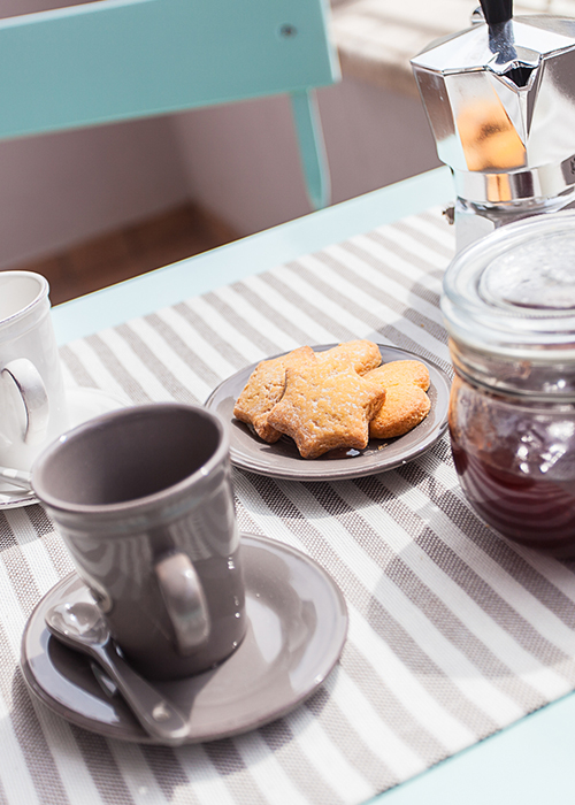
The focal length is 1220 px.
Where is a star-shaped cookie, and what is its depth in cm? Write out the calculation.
Position in the image: (326, 407)
Endpoints: (268, 415), (384, 398)
Size in the image = sqrt((384 - 268)^2 + (415 - 398)^2) = 117 px
True size ≈ 6.3 cm
Distance = focal length * true size / size in the image = 1220 * 6.3 / 117 = 65.7 cm
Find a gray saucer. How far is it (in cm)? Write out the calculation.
Position in the image: (229, 688)
Endpoints: (36, 695), (346, 623)
Size in the image = sqrt((346 - 36)^2 + (695 - 623)^2) = 318 px
True size ≈ 14.1 cm
Distance = focal length * true size / size in the image = 1220 * 14.1 / 318 = 54.1 cm
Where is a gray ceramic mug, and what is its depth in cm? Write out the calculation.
Position in the image: (152, 531)
Endpoints: (113, 412), (198, 672)
Size in the image = sqrt((198 - 113)^2 + (672 - 412)^2) = 274 px
True size ≈ 11.6 cm
Distance = focal length * true size / size in the image = 1220 * 11.6 / 274 = 51.6 cm
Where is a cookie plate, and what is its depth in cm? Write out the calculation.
Position in the image: (335, 459)
Endpoints: (231, 443), (445, 422)
Size in the image = sqrt((445 - 231)^2 + (443 - 422)^2) = 215 px
True size ≈ 11.6 cm
Distance = focal length * true size / size in the image = 1220 * 11.6 / 215 = 65.8 cm
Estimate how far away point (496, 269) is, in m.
0.56
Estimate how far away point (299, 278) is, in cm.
91.8
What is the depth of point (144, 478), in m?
0.54
